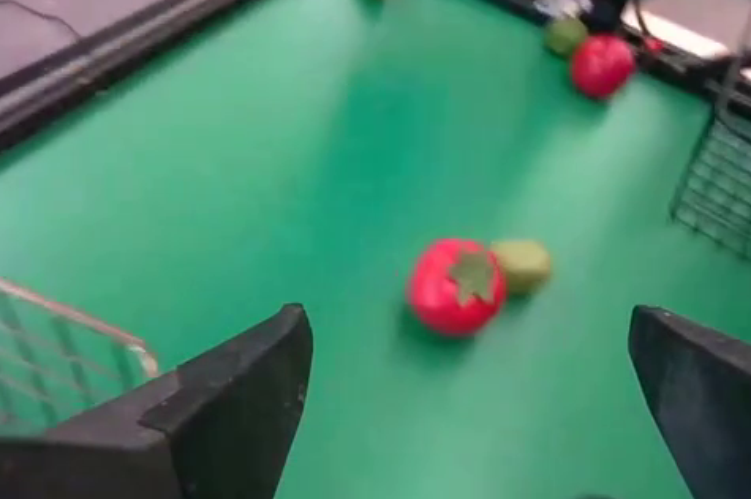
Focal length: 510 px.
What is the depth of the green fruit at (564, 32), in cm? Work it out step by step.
Actual size ~ 5.0 cm
Edge pixels: (549, 48), (578, 19)
Size in the image = sqrt((578 - 549)**2 + (48 - 19)**2) = 41 px
Depth = focal length * actual size / size in the image = 510 * 5.0 / 41 = 62.2 cm
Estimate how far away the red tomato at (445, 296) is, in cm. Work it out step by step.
Actual size ~ 6.5 cm
Edge pixels: (422, 320), (489, 253)
Size in the image = sqrt((489 - 422)**2 + (320 - 253)**2) = 95 px
Depth = focal length * actual size / size in the image = 510 * 6.5 / 95 = 34.9 cm
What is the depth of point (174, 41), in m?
0.52
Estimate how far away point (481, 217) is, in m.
0.46
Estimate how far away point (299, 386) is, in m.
0.10
